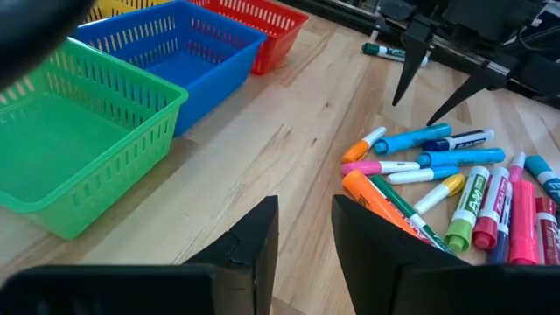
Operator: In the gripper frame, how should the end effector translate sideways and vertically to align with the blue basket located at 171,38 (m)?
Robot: Aligning the claw with the blue basket located at 171,38 in the gripper's own frame takes 0.136 metres to the left and 0.077 metres up.
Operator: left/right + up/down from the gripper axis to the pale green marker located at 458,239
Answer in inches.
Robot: To center the pale green marker located at 458,239 on the tool axis, the gripper moves 5.0 inches to the right and 3.0 inches down.
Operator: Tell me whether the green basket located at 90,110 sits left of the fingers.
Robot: yep
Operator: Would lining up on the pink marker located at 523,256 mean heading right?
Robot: yep
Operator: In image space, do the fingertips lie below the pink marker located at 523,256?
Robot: Nope.
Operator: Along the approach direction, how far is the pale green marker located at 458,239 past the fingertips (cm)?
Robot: The pale green marker located at 458,239 is 8.9 centimetres ahead.
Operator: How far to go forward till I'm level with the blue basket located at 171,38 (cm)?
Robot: About 25.1 centimetres along the axis.
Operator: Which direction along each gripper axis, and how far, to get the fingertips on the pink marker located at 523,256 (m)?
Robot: The TCP reaches the pink marker located at 523,256 after a tool-frame translation of 0.174 metres to the right, 0.087 metres down and 0.080 metres forward.
